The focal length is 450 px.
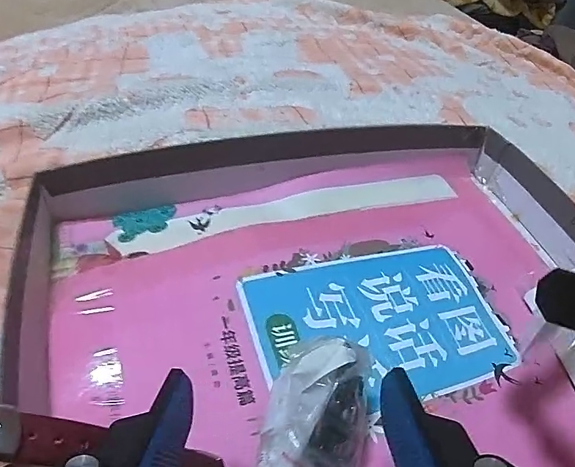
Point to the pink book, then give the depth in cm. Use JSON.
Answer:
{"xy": [166, 332], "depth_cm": 19.1}

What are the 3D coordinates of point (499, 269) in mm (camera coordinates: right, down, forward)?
(123, 19, 241)

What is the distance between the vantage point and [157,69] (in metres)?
0.42

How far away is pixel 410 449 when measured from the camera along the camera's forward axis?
0.09m

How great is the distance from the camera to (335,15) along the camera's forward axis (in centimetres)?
61.8

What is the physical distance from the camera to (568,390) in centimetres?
18.1

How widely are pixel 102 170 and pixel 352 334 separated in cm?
15.7

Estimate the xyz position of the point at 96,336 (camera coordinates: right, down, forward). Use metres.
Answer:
(-0.086, 0.045, 0.185)

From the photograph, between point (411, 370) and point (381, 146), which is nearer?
point (411, 370)

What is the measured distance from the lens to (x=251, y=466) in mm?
150

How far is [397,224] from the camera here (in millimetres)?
262

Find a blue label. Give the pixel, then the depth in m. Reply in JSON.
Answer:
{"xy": [380, 311], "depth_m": 0.206}

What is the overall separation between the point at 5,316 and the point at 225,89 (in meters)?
0.29

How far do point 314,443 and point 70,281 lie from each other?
0.482 ft

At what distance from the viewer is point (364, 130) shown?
0.910 feet

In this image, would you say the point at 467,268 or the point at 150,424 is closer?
the point at 150,424

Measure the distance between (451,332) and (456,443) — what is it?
0.431 ft

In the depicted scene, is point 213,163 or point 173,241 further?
point 213,163

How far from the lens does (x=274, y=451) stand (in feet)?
0.43
